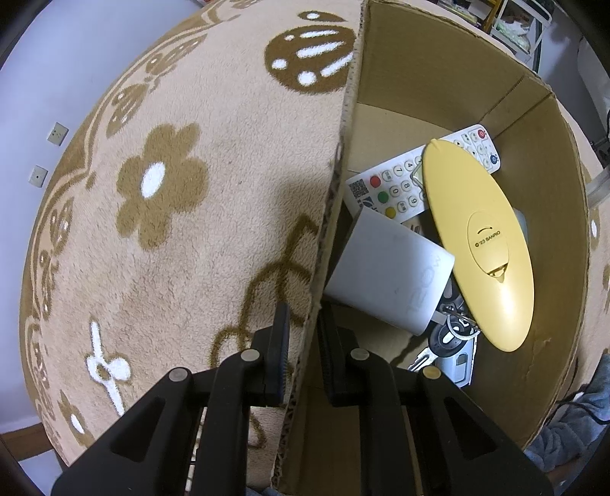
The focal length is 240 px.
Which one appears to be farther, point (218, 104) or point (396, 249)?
point (218, 104)

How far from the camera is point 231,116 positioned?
177mm

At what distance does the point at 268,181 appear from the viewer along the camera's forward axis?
0.168m

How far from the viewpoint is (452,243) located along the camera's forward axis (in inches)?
4.73

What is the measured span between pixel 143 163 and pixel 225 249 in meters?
0.131

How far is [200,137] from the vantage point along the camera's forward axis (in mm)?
177

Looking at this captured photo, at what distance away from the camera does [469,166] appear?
0.114 metres

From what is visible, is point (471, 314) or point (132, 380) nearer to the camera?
point (471, 314)

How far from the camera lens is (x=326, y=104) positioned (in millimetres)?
171

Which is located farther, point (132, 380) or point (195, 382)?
point (132, 380)

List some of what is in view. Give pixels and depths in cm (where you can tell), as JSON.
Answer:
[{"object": "rug", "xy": [190, 229], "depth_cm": 17.0}, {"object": "cardboard box", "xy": [541, 213]}, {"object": "keys", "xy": [453, 335], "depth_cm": 12.4}, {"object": "yellow disc", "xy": [480, 244], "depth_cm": 10.9}]

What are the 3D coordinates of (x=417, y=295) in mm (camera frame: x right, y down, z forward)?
(60, 24, 110)

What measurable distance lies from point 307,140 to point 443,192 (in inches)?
4.21

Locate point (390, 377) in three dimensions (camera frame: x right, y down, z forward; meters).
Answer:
(0.029, 0.042, 0.066)

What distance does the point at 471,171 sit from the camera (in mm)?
113

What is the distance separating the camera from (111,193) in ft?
0.600

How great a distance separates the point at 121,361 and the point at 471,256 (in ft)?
0.995

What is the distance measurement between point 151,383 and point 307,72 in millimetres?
325
